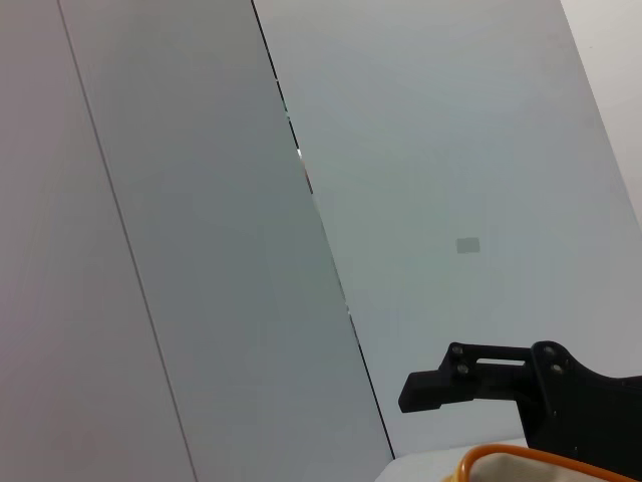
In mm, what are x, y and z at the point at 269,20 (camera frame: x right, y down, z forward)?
(-67, -332, 914)

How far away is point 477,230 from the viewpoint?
2.689 feet

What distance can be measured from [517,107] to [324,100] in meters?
0.269

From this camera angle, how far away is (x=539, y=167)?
780mm

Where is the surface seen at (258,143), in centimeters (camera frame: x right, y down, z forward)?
(-7.5, -13.5, 81.7)

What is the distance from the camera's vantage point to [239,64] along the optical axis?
830mm

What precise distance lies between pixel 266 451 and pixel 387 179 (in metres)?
0.411

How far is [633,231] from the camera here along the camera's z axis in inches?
29.28

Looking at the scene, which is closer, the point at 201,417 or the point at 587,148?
the point at 201,417

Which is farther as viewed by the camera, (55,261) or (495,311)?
(495,311)

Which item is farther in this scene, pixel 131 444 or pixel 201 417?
pixel 201 417

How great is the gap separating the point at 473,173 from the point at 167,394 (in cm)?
49.3

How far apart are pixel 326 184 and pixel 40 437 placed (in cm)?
56.7

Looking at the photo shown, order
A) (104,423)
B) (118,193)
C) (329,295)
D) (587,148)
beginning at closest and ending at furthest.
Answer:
(104,423) → (118,193) → (587,148) → (329,295)

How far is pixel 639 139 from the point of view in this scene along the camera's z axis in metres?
0.956

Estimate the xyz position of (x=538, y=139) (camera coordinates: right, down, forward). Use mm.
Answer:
(282, -132, 777)

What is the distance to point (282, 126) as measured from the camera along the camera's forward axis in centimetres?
89.1

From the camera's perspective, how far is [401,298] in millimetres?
874

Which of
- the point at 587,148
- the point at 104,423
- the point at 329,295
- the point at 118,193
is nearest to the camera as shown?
the point at 104,423

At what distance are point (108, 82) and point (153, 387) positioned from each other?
0.949 ft

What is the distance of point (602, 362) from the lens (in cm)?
77.1

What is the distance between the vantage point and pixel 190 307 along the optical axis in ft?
1.973

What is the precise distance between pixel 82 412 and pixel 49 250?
12.5 cm
